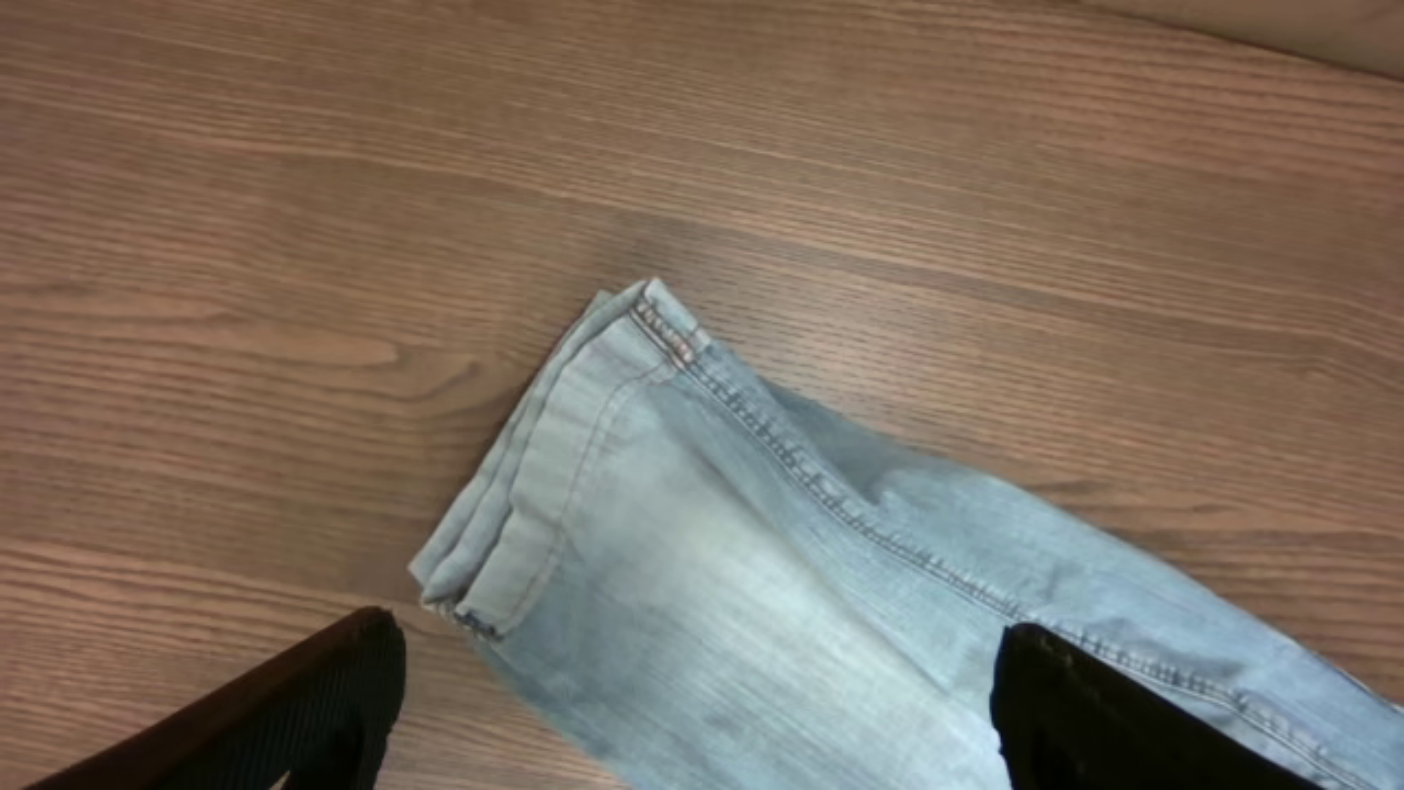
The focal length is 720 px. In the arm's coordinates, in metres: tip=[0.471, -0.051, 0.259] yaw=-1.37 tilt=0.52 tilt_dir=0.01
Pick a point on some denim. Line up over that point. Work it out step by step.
Denim: at (738, 580)
Spot straight below the gripper: (645, 496)
Offset right in the picture: about 0.046 m
Offset up in the picture: about -0.041 m
Picture right, in the arm's axes = (cos(yaw), sin(yaw)) = (cos(-1.37), sin(-1.37)) = (0.199, -0.980)
Picture up, in the arm's axes = (-sin(yaw), cos(yaw)) = (0.980, 0.199)
Move = offset right * picture right + offset up * picture up = 0.046 * (0.199, -0.980) + (-0.041) * (0.980, 0.199) = (-0.031, -0.053) m
Goal = tip + move = (0.471, -0.051) + (-0.031, -0.053) = (0.440, -0.104) m
Length of the move = sqrt((-0.031)^2 + (-0.053)^2) = 0.061 m
Lined up before moving (within 0.02 m)? 0.061 >= 0.02, so no
